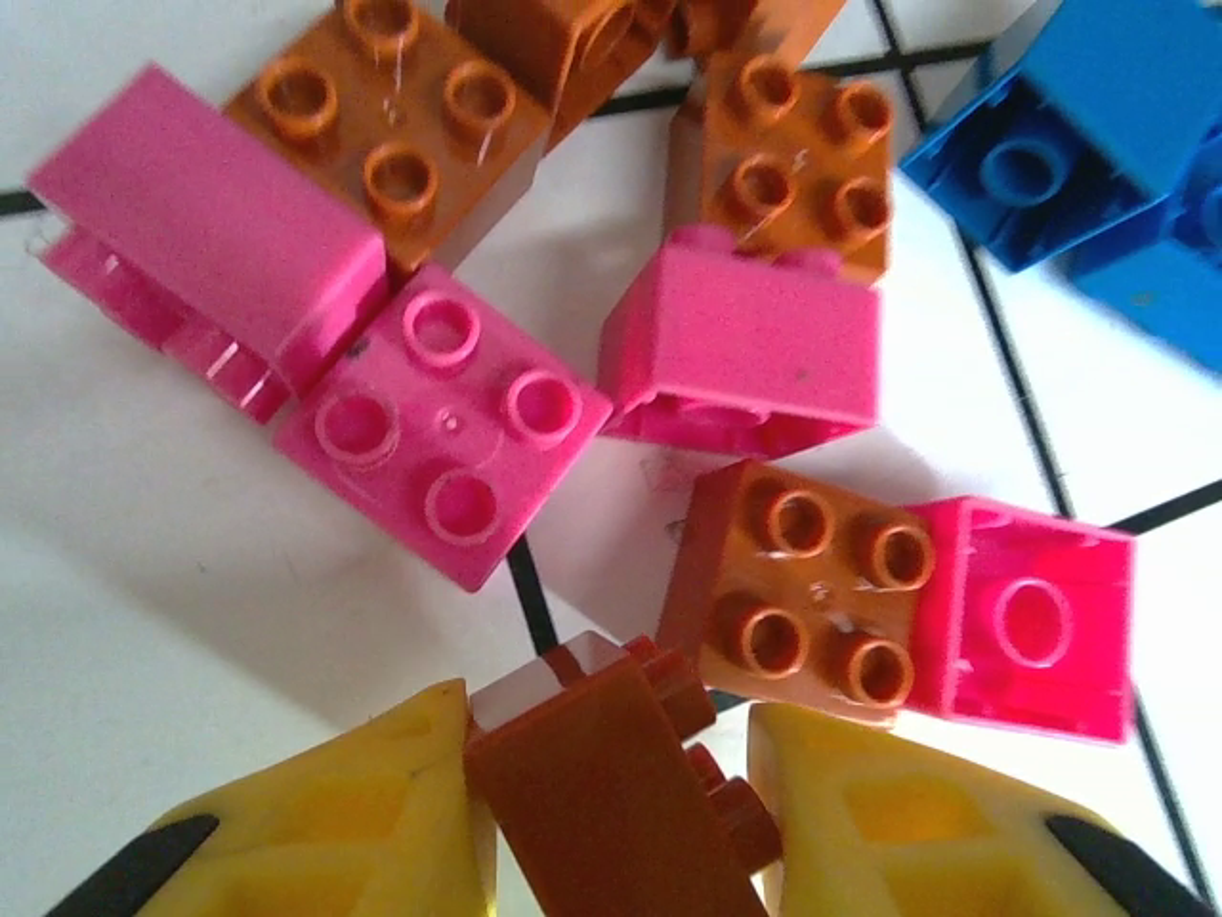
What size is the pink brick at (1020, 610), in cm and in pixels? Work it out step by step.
Real size ~ 3.0 cm
Opposite edges: (1019, 725), (1021, 511)
Apparent size = sqrt((1021 - 1019)**2 + (725 - 511)**2) = 214 px
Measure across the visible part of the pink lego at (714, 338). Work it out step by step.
Real size ~ 4.0 cm
Opposite edges: (605, 325), (877, 359)
Apparent size = sqrt((877 - 605)**2 + (359 - 325)**2) = 274 px
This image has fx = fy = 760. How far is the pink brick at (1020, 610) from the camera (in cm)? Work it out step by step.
Depth = focal length * real size / apparent size = 760 * 3.0 / 214 = 10.7 cm
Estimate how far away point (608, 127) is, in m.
0.129
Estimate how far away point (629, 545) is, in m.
0.119
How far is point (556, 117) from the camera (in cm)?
12.1
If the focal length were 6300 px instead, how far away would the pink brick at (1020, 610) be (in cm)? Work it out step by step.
Depth = focal length * real size / apparent size = 6300 * 3.0 / 214 = 88.3 cm
